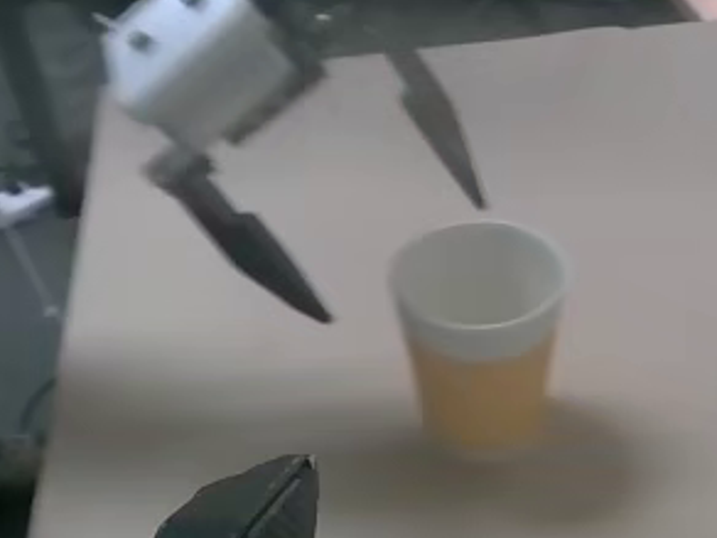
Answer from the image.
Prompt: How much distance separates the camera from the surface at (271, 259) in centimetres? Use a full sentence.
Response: The depth of the surface at (271, 259) is 35.2 cm.

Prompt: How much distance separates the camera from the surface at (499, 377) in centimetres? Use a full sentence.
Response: The depth of the surface at (499, 377) is 38.0 cm.

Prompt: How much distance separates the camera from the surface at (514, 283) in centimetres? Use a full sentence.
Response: The depth of the surface at (514, 283) is 39.3 cm.

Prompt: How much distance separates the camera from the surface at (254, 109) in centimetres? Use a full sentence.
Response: The depth of the surface at (254, 109) is 29.9 cm.

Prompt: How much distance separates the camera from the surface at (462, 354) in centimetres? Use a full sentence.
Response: The depth of the surface at (462, 354) is 37.3 cm.

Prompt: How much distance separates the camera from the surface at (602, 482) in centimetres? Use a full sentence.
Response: The depth of the surface at (602, 482) is 39.1 cm.

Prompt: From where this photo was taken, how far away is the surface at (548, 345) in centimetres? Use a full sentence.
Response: The surface at (548, 345) has a depth from the camera of 37.6 cm.

